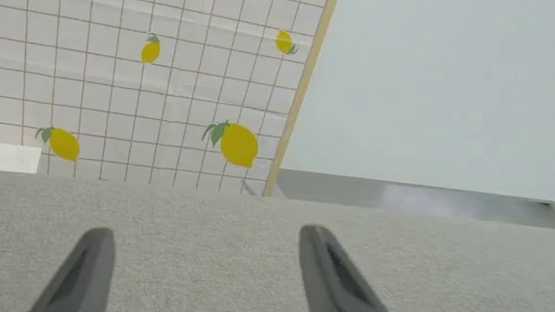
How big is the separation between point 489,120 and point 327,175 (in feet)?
1.427

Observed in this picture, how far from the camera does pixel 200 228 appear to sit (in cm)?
35.2

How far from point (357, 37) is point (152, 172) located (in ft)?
1.771

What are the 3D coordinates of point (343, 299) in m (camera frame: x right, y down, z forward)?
(0.012, 0.026, 0.086)

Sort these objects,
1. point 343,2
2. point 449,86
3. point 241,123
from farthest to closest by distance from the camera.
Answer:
point 449,86 → point 343,2 → point 241,123

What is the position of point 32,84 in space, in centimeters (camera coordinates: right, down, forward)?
(-42.1, -12.9, 77.1)

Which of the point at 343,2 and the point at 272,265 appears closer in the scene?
the point at 272,265

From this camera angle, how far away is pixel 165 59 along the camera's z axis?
832 mm

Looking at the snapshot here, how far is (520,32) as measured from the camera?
1.239m

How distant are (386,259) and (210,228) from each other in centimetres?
14.4

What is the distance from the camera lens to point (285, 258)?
0.347m

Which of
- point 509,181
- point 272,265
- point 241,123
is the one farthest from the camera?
point 509,181

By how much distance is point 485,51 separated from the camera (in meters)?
1.234

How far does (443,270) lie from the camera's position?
0.403 m

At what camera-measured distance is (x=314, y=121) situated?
1.180 m

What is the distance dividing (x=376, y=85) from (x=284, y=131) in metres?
0.323

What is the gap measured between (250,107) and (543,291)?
609 mm

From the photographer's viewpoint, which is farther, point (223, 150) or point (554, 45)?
point (554, 45)

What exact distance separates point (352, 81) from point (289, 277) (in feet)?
2.908

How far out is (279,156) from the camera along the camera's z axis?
0.994 m

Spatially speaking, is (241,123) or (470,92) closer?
(241,123)

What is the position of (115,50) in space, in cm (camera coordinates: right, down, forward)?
(-27.6, -18.4, 79.8)

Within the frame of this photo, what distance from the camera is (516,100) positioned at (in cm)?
133.6
